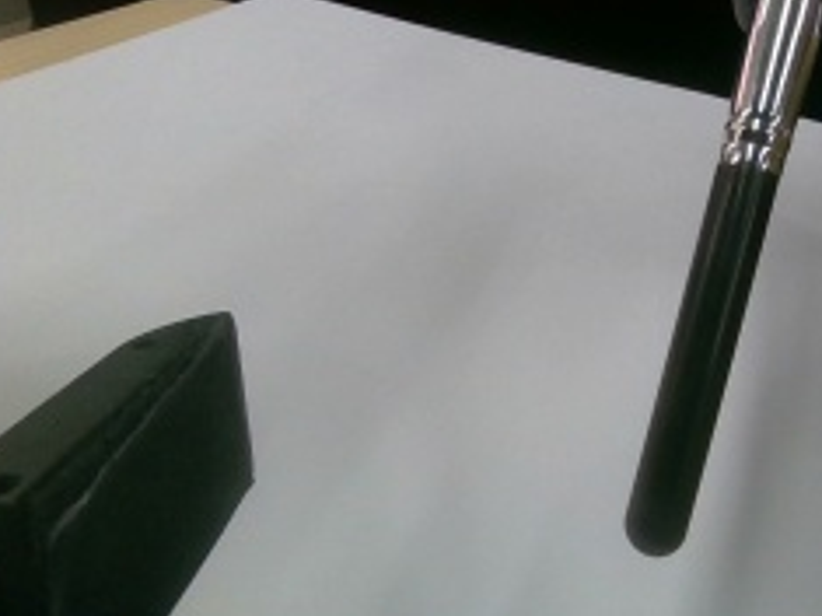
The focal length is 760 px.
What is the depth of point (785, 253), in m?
0.366
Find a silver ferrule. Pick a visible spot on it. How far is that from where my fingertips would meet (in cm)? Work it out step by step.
Where the fingertips would meet: pixel (591, 341), depth ≈ 11.4 cm
Silver ferrule: pixel (785, 36), depth ≈ 13.6 cm
Forward = object depth - fingertip depth = 13.6 - 11.4 = 2.2 cm
Right of the fingertips ≈ 3.7 cm
Down from the fingertips ≈ -5.3 cm
Distance = √(forward² + right² + down²) = √(2.2² + 3.7² + (-5.3)²) = 6.8 cm
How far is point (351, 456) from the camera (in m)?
0.237
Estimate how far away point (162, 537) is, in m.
0.070
